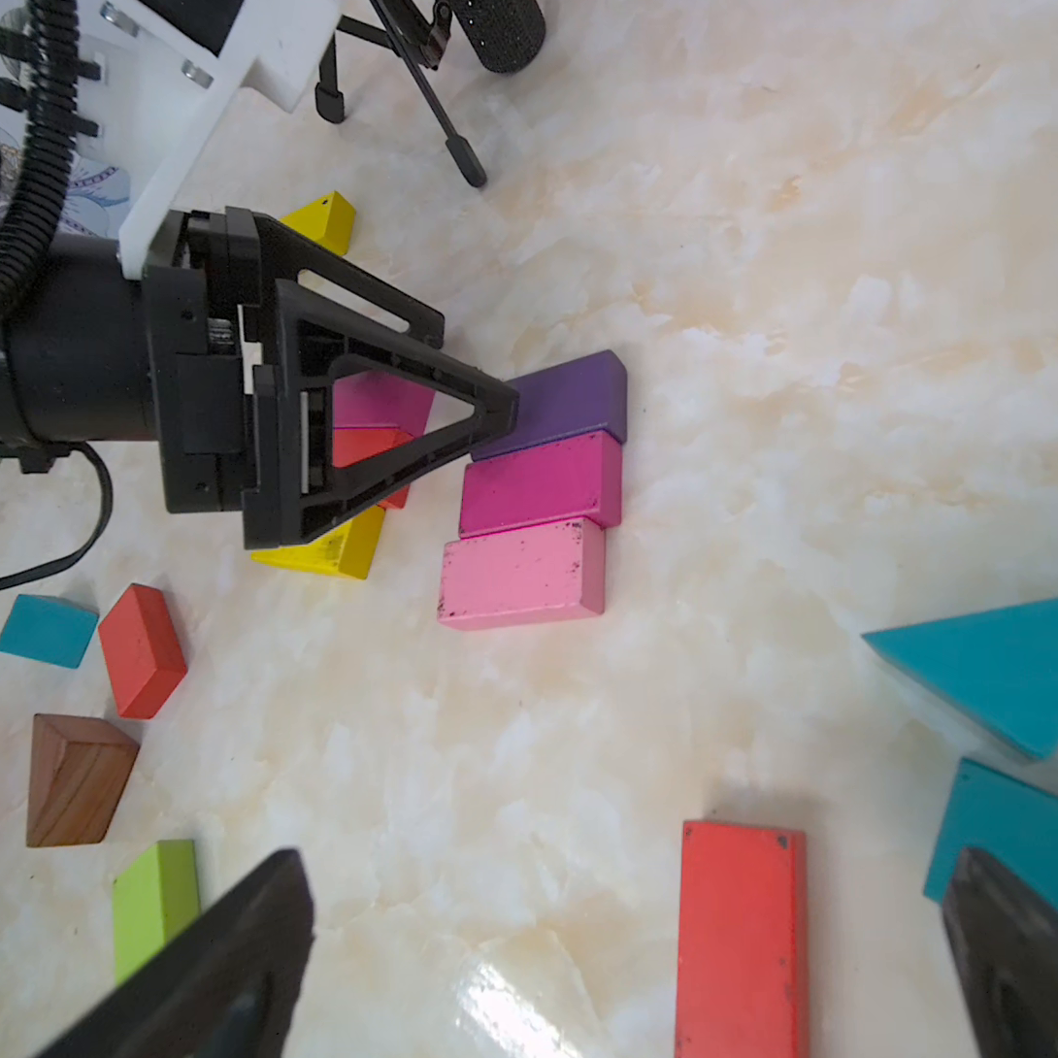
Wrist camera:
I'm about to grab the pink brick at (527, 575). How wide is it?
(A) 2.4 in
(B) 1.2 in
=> B
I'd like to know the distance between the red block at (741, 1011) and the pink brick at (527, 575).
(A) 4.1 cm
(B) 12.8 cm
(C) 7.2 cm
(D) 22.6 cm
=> B
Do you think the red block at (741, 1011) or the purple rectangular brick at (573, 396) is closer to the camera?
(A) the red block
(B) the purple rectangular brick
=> A
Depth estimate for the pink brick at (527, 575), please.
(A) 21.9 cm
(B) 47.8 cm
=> A
